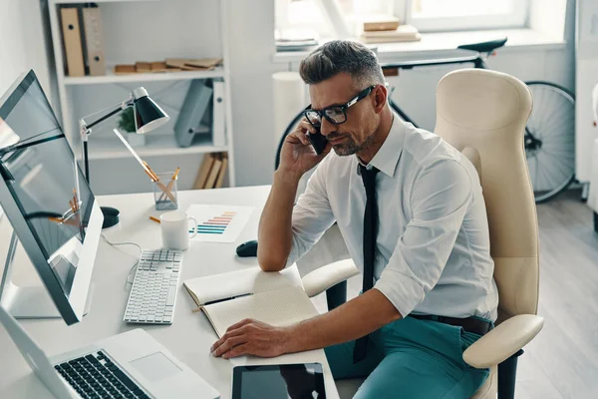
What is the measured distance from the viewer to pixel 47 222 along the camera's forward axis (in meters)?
1.48

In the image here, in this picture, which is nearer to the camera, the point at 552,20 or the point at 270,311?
the point at 270,311

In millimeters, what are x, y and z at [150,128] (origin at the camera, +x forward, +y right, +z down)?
(2027, -399, -192)

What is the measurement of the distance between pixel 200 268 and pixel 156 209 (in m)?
0.46

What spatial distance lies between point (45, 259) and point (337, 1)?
312 cm

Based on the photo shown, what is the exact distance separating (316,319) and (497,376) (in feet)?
1.51

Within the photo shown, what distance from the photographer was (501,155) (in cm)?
186

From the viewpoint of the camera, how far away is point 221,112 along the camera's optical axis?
12.0 ft

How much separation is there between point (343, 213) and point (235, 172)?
2134 mm

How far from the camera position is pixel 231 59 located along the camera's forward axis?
151 inches

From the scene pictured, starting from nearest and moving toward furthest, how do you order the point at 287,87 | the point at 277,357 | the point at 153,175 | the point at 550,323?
1. the point at 277,357
2. the point at 153,175
3. the point at 550,323
4. the point at 287,87

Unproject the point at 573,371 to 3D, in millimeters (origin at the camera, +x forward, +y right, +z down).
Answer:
(2697, 986, 617)

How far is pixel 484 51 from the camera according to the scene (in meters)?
3.61

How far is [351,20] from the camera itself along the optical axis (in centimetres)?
421

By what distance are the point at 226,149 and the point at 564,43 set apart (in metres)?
1.94

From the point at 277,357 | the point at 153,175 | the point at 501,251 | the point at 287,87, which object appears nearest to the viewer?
the point at 277,357

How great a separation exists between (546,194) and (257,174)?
5.44 feet

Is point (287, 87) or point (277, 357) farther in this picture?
point (287, 87)

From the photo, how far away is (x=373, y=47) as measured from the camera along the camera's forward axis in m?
3.67

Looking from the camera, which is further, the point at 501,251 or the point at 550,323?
the point at 550,323

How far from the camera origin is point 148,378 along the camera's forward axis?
141cm

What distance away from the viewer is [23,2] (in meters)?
3.13

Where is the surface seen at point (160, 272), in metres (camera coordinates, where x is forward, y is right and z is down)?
(1.87, -0.34, 0.18)
